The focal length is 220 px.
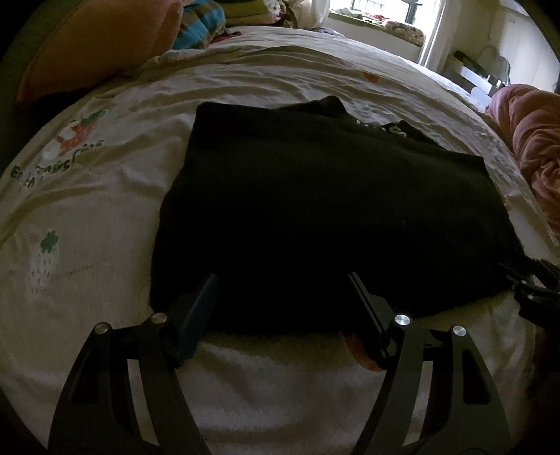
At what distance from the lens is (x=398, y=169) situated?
0.599 feet

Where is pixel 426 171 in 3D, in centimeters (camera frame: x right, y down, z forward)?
(16.0, -5.6, 19.0)

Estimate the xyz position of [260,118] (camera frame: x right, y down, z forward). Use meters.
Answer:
(-0.019, -0.107, 0.203)

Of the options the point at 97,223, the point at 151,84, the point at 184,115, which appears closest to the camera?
the point at 97,223

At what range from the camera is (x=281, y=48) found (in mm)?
382

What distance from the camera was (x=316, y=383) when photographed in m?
0.096

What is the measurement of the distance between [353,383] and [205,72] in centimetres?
47.4

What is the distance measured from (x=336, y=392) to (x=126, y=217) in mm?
197

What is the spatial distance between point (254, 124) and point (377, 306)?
19.0cm

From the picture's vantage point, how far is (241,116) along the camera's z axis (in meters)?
0.201

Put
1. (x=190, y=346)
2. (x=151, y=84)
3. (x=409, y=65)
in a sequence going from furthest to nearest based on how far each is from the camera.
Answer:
1. (x=409, y=65)
2. (x=151, y=84)
3. (x=190, y=346)

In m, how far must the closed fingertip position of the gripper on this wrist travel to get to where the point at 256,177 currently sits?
0.072

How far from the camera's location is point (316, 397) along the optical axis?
8.9cm

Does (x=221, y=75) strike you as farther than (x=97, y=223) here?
Yes

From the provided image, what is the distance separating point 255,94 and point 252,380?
1.080 feet

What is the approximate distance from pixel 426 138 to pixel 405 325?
0.306m

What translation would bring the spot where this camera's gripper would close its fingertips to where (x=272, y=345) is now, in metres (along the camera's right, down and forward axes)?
(-0.004, 0.036, -0.021)

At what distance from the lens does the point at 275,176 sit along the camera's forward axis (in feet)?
0.499

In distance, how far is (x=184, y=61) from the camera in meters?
0.321

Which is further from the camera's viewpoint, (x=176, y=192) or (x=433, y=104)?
(x=433, y=104)

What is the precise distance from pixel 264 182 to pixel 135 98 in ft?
1.042

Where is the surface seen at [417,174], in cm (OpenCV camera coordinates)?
(14.0, -4.9, 18.3)

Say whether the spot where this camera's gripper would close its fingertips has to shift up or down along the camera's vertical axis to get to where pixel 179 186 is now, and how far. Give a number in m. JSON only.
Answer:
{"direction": "up", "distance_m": 0.062}

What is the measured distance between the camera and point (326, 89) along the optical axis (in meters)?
0.317

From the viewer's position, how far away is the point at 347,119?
0.237 meters

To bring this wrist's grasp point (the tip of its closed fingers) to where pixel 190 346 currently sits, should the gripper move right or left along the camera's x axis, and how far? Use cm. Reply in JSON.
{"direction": "left", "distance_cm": 3.4}

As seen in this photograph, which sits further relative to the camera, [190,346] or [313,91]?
[313,91]
